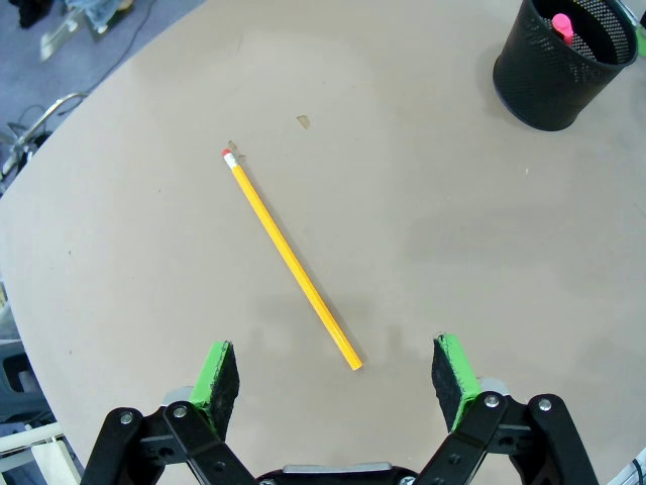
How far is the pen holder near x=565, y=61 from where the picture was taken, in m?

0.152 m

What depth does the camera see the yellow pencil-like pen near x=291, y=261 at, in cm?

24.8 cm

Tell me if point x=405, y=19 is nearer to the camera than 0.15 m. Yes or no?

no

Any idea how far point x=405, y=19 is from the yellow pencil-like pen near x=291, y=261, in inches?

8.7 in

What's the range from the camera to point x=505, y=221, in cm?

23.4 cm

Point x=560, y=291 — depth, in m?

0.222 m

